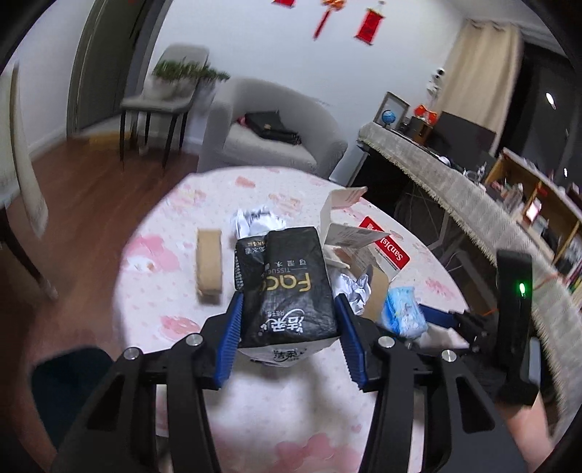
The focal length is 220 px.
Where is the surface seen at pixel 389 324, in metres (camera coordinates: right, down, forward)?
(0.090, 0.075, 0.177)

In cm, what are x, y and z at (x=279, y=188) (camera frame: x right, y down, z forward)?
(-1.5, -8.1, 34.0)

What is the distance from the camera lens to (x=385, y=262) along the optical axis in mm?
241

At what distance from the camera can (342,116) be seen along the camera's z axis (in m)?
1.468

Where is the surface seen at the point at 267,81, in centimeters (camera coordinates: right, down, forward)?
(-14.1, -105.9, 120.7)

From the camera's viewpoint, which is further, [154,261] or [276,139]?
[276,139]

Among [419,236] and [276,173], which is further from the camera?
[419,236]

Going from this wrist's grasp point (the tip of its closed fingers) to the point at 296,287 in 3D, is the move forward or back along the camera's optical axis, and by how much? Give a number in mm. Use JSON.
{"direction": "back", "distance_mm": 19}

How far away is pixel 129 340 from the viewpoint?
109mm

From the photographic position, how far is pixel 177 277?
16.0 centimetres

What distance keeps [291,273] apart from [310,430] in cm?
10.8

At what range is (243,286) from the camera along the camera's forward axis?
0.118m

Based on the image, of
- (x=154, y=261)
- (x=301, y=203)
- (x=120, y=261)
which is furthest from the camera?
(x=120, y=261)

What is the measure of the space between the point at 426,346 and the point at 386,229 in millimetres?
237

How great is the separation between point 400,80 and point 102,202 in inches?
84.38

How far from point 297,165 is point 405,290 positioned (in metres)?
0.967

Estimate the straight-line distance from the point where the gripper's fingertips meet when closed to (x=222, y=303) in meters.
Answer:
0.060

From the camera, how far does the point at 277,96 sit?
124.7cm

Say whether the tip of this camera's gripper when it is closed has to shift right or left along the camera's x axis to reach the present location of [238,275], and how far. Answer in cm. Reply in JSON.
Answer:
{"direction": "left", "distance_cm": 2.8}

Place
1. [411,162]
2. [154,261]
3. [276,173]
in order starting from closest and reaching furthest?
[154,261], [276,173], [411,162]

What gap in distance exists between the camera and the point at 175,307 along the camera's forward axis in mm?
141

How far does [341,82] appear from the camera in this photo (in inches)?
50.71

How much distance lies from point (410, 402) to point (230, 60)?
170.7 centimetres

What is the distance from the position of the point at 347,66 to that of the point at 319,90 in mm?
290

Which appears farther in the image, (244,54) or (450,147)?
(450,147)

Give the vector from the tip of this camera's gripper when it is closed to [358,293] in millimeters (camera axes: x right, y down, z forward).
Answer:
(54, 6, 34)

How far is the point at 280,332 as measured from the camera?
9.8cm
